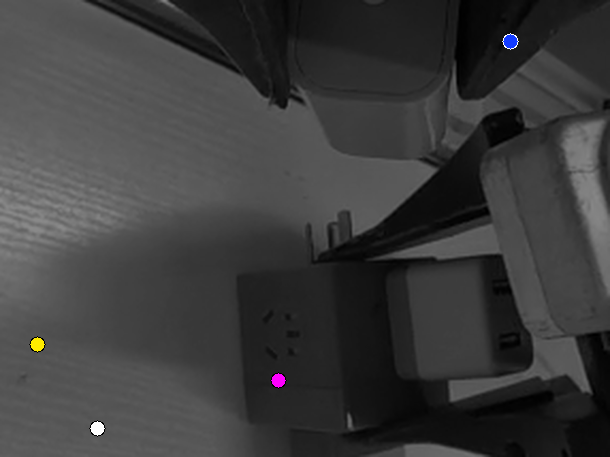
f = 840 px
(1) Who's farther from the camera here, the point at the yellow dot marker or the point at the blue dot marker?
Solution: It would be the point at the yellow dot marker.
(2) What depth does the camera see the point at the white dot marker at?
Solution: Maybe 29.5 cm.
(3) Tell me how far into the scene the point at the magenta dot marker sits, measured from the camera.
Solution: Roughly 31.5 cm.
